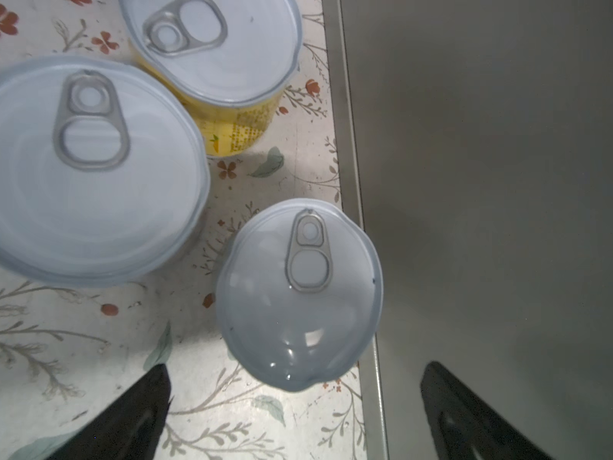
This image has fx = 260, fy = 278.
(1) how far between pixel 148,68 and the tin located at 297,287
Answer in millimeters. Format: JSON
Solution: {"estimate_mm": 101}
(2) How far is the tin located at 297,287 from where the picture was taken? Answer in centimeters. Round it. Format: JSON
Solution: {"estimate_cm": 11}
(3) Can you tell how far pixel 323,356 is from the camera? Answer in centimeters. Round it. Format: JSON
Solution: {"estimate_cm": 11}
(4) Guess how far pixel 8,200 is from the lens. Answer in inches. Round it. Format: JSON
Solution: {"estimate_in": 3}
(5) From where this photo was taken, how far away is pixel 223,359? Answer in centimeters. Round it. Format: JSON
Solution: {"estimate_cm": 15}
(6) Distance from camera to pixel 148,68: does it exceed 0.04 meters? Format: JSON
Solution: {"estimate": true}
